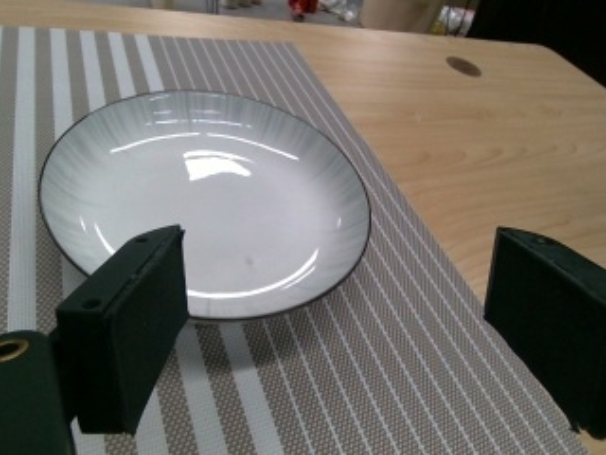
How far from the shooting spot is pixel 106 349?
2.49 inches

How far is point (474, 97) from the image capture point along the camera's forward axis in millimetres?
469

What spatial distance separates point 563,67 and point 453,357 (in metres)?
0.593

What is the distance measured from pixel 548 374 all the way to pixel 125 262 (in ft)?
0.273

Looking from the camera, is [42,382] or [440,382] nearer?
[42,382]

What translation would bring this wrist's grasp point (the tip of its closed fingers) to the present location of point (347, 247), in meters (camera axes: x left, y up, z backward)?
(-0.016, -0.004, -0.121)

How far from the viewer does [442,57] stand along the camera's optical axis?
52.8 cm

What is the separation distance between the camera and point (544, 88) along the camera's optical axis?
1.780 feet

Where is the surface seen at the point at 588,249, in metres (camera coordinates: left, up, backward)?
(-0.230, -0.018, -0.330)

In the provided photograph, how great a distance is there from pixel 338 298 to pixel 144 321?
172 millimetres

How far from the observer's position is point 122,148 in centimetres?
25.9

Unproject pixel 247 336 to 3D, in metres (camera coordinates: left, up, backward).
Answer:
(0.028, -0.055, -0.207)

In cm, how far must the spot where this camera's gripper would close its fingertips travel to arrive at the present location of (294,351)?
11.1

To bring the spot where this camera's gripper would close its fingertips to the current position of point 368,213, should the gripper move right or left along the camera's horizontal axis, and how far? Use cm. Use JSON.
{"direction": "right", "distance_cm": 2.9}

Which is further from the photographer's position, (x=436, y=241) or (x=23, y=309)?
(x=436, y=241)

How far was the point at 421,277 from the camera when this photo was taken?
10.36 inches

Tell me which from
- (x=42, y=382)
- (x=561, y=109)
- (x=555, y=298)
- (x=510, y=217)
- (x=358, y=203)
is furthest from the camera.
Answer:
(x=561, y=109)

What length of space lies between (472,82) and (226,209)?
38.6cm

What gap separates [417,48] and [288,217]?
0.384 meters

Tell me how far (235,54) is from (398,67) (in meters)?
0.191

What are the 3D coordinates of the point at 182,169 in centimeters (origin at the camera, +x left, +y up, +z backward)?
(7.9, 3.8, -27.0)

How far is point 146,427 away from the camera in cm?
16.9

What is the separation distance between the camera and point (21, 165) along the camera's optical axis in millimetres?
244

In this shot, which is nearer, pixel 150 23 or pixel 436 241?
pixel 436 241

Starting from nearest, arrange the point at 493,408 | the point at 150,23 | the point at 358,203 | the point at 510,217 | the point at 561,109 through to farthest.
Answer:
the point at 493,408 < the point at 358,203 < the point at 510,217 < the point at 150,23 < the point at 561,109

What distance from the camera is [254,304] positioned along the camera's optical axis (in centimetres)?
21.0

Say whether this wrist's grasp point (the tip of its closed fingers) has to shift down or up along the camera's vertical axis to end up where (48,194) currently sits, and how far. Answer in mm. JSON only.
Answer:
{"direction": "up", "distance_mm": 24}
